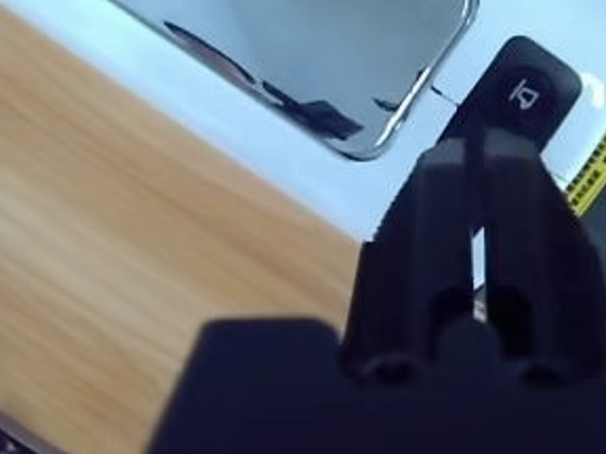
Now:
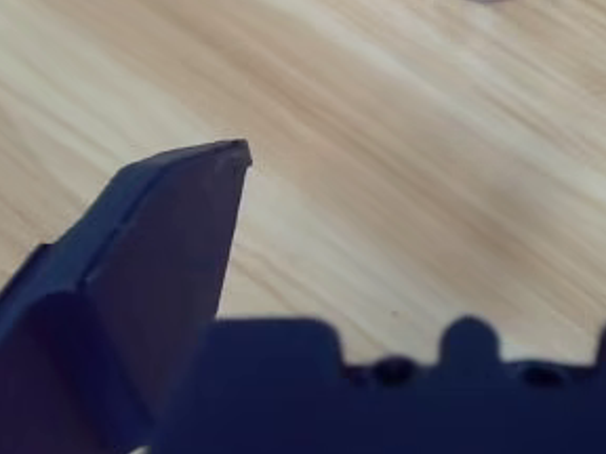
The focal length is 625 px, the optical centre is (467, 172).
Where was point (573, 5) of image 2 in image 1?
out of view
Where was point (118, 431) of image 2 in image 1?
on the gripper
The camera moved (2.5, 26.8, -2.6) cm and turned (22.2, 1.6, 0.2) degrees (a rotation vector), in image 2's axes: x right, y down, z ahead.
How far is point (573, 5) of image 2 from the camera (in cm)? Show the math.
Match in image 1: out of view, so can't triangulate
Estimated depth ≈ 35.7 cm
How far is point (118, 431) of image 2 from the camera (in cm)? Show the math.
Match in image 1: it moves with the camera, so can't triangulate
Estimated depth ≈ 8.6 cm
